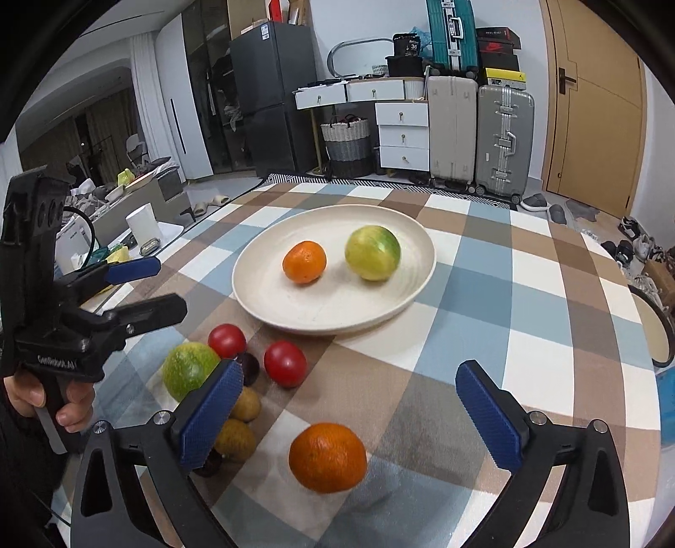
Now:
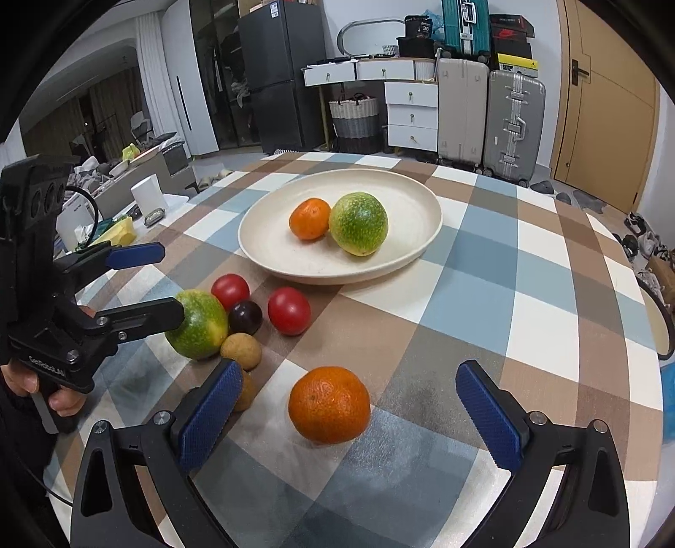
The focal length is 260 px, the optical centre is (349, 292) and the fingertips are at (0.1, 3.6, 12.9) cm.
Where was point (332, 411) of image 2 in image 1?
[330, 467]
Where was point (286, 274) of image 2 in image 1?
[280, 326]
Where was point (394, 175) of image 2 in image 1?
[386, 211]
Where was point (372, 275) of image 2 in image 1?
[366, 324]
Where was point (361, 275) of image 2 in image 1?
[355, 325]
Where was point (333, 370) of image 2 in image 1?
[330, 428]
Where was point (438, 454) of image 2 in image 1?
[434, 496]
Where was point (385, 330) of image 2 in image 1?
[380, 379]
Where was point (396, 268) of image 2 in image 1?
[390, 313]
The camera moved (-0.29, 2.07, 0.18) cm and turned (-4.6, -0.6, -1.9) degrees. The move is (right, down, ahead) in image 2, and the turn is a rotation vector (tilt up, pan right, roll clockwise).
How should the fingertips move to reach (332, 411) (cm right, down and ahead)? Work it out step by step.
In image 1: (330, 467)
Lens distortion: too large to triangulate
Depth by eye: about 10.4 cm
Right of the camera: about -0.8 cm
Down from the camera: about 5.1 cm
Offset = (right, down, depth) - fingertips = (-0.8, 5.1, 10.4) - (0.1, 3.6, 12.9) = (-0.9, 1.5, -2.5) cm
Between the fingers? maybe
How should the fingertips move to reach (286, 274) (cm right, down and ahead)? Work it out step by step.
In image 1: (280, 326)
Lens distortion: small
Corrected for the turn = (280, 326) rotated by (4.6, 0.6, 1.9) degrees = (283, 303)
Disparity in y = 303 - 274 = 29 px
Pixels from centre = 303 - 292 = 11 px
Depth = (focal length * move down - pixels from centre * move ahead) / disparity = (260 * 2.07 - 11 * 0.18) / 29 = (538.2 - 1.98) / 29 = 536.22 / 29 = 18.5 cm
Right of the camera = (x - centre x) * depth / focal length = (286 - 349) * 18.5 / 260 = -4.5 cm
Down from the camera = (y - centre y) * depth / focal length = (274 - 292) * 18.5 / 260 = -1.3 cm
Offset = (right, down, depth) - fingertips = (-4.5, -1.3, 18.5) - (0.1, 3.6, 12.9) = (-4.6, -4.9, 5.6) cm
Between the fingers? no
